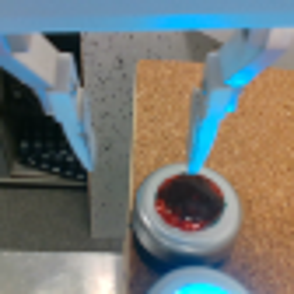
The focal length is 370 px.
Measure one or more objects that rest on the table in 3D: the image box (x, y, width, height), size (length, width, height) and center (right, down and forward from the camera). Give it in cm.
silver jar: [133, 164, 109, 98], [6.4, 5.8, 4.0], [2.4, 4.8, 23.4] cm

